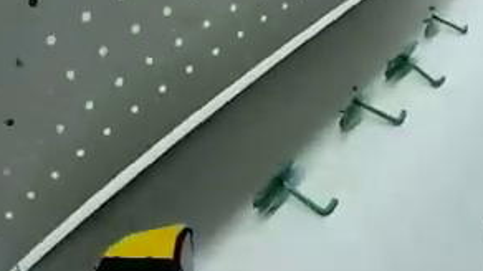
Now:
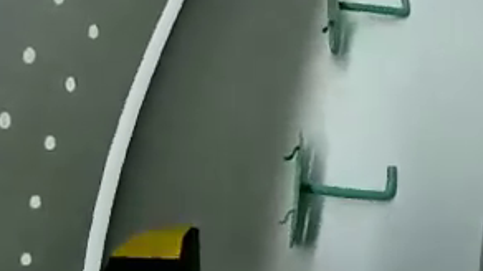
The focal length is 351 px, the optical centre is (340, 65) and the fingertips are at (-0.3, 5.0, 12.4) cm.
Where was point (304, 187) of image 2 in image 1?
[281, 182]
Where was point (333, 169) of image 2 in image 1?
[303, 186]
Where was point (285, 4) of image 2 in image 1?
[321, 95]
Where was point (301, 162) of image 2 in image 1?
[288, 172]
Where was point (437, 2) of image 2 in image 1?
[433, 123]
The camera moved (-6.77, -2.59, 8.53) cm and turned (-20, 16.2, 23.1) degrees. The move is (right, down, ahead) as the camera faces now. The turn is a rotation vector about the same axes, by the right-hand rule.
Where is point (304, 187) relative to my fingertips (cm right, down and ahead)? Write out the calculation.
In image 1: (281, 182)
Lens distortion: small
Corrected for the turn = (281, 182) rotated by (20, -16.2, -23.1) degrees = (209, 95)
Parallax in x = 209 - 304 = -95 px
Pixels from centre = 209 - 340 = -131 px
Depth = (focal length * move right - pixels from centre * move ahead) / parallax = (351 * (-6.77) - (-131) * 8.53) / (-95) = (-2376.27 - (-1117.43)) / (-95) = -1258.84 / (-95) = 13.3 cm
Right of the camera ~ -1.4 cm
Down from the camera ~ 4.8 cm
From the fingertips = (right, down, depth) - fingertips = (-1.4, 4.8, 13.3) - (-0.3, 5.0, 12.4) = (-1.1, -0.2, 0.9) cm
Between the fingers? maybe
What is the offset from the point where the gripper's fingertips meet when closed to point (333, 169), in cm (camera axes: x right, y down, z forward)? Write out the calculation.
In image 1: (303, 186)
Lens distortion: small
Corrected for the turn = (303, 186) rotated by (20, -16.2, -23.1) degrees = (232, 89)
Parallax in x = 232 - 333 = -101 px
Pixels from centre = 232 - 340 = -108 px
Depth = (focal length * move right - pixels from centre * move ahead) / parallax = (351 * (-6.77) - (-108) * 8.53) / (-101) = (-2376.27 - (-921.24)) / (-101) = -1455.03 / (-101) = 14.4 cm
Right of the camera = (x - centre x) * depth / focal length = (333 - 340) * 14.4 / 351 = -0.3 cm
Down from the camera = (y - centre y) * depth / focal length = (169 - 65) * 14.4 / 351 = 4.3 cm
From the fingertips = (right, down, depth) - fingertips = (-0.3, 4.3, 14.4) - (-0.3, 5.0, 12.4) = (0.0, -0.7, 2.0) cm
Between the fingers? no
